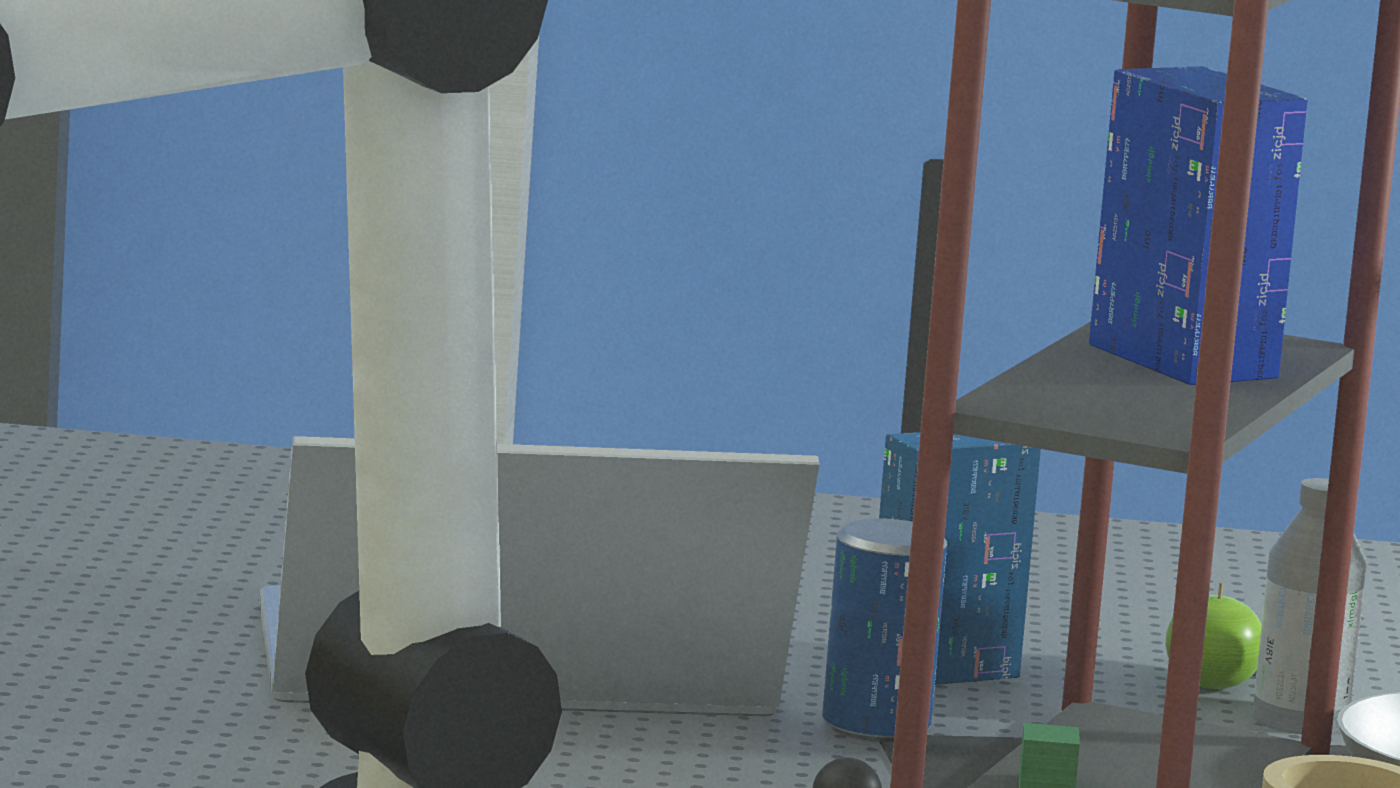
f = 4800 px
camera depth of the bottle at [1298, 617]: 2.93 meters
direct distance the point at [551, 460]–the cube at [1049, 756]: 0.33 meters
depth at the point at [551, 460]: 2.76 meters
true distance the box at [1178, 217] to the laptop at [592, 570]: 0.41 meters
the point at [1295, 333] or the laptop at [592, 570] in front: the laptop at [592, 570]
